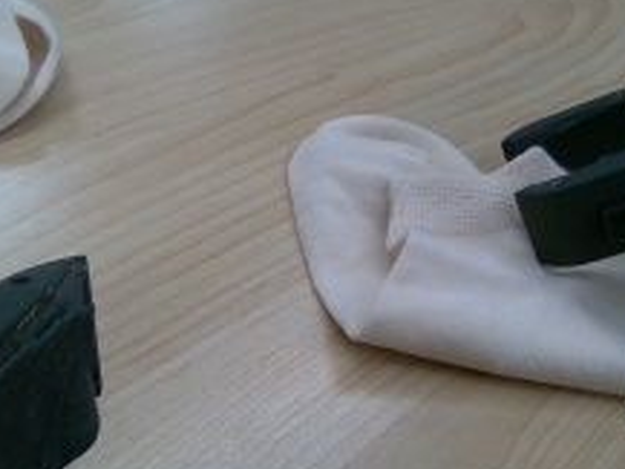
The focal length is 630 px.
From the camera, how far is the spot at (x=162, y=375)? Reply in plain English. 5.5 inches or so.
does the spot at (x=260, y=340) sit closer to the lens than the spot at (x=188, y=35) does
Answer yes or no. yes
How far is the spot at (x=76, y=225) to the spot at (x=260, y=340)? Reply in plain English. I get 2.4 inches.
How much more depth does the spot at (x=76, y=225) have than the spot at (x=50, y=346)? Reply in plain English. That's about 3.5 inches.
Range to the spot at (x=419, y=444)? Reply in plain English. The spot at (x=419, y=444) sits about 5.4 inches away.
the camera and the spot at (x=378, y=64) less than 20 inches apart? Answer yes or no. yes
